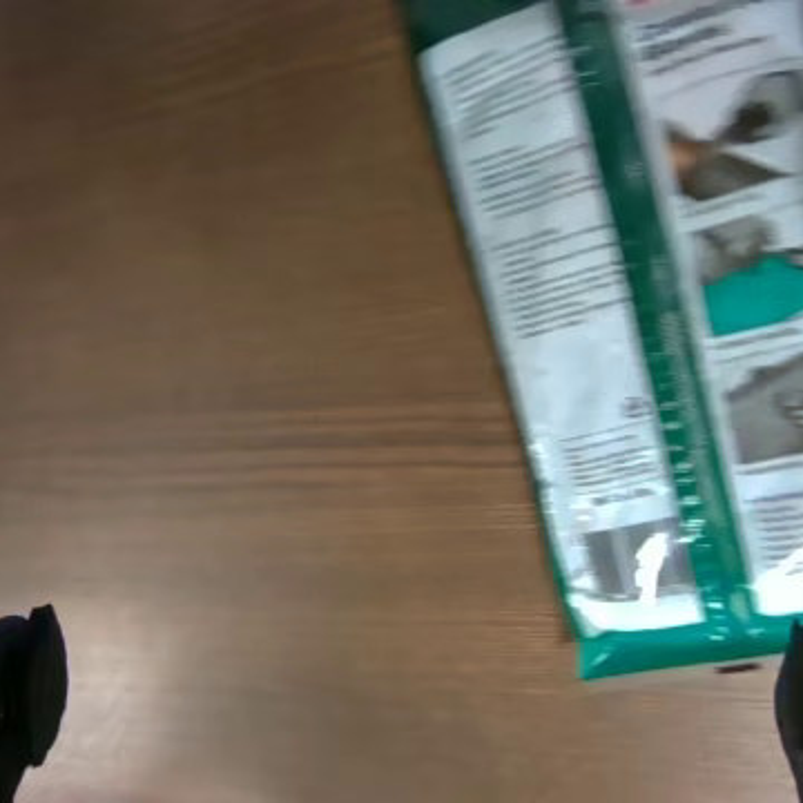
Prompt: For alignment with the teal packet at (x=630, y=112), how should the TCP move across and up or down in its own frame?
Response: Shift 8.2 centimetres right and 5.7 centimetres up.

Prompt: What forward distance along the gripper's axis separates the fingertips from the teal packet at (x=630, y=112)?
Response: 21.3 centimetres in the pointing direction.

